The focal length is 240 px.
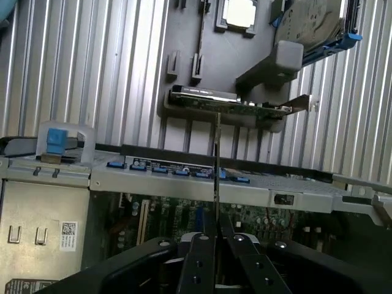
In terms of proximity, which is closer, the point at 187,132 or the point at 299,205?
the point at 299,205

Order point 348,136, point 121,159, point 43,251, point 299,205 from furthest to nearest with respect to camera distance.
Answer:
point 348,136 > point 121,159 > point 299,205 > point 43,251

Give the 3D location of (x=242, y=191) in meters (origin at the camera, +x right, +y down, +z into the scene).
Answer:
(0.042, 0.038, 0.218)

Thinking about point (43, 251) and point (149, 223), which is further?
point (149, 223)

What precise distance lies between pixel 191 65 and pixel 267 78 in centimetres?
12.2

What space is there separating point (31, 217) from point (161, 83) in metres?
0.248

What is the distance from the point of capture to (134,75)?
14.26 inches

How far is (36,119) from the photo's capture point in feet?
1.117

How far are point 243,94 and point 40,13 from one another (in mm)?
316

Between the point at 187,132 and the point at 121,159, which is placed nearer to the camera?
the point at 121,159

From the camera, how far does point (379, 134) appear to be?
43.4 cm

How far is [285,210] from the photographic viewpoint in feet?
1.275

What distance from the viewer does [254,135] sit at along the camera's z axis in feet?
1.304

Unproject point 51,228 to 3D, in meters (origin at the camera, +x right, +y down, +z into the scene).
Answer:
(-0.119, 0.065, 0.197)

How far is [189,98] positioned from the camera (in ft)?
1.000

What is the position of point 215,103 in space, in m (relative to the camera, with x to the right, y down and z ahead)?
(0.026, -0.060, 0.310)

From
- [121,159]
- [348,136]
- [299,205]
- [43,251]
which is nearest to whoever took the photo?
[43,251]

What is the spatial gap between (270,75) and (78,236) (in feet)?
0.854

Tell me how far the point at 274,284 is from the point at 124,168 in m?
0.181

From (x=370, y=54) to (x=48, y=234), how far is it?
0.548 meters

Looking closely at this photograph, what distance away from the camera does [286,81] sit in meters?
0.371

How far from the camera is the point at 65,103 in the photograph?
347 mm

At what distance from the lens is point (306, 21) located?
0.991 ft
